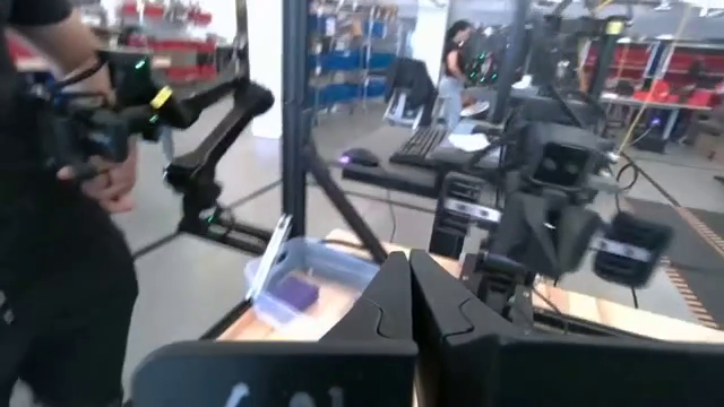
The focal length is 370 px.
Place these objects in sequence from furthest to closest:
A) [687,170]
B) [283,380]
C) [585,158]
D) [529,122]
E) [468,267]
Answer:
[687,170] > [468,267] > [529,122] > [585,158] > [283,380]

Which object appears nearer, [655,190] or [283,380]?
[283,380]

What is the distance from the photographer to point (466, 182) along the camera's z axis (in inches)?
13.03

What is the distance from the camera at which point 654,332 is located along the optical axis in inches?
22.95

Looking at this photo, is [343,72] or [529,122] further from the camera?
[343,72]

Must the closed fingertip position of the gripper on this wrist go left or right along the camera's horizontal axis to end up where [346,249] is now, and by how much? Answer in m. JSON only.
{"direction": "left", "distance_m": 0.048}

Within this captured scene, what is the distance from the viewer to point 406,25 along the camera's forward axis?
159.58 inches

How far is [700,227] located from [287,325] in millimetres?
3914

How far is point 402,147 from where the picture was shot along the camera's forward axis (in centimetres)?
119.4

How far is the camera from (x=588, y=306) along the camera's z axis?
2.077 ft

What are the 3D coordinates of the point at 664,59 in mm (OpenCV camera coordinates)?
(3245, -1592, 3990)

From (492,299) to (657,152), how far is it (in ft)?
16.42

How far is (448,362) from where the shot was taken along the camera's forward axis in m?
0.07

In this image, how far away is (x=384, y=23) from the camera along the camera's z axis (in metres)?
4.06

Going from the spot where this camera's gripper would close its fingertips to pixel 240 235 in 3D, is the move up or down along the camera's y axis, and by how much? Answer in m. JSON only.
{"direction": "down", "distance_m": 0.044}

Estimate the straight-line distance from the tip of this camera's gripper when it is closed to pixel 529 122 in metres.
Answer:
0.31

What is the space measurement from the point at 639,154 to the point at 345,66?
3.65m

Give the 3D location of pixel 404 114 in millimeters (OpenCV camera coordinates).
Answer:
(333, -812, 3325)

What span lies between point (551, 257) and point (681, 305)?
259.4 cm

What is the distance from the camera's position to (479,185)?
0.33 m

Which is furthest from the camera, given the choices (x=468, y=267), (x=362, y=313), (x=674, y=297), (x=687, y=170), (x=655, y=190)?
(x=687, y=170)

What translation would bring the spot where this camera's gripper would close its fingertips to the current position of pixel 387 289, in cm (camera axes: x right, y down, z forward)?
(-0.6, 0.0, -3.0)

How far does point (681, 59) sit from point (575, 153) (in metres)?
5.07

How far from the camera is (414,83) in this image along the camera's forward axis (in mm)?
3221

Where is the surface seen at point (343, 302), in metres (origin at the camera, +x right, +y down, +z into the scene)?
(-0.040, 0.161, 0.610)

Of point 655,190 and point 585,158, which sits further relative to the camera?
point 655,190

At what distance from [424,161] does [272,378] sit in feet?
3.54
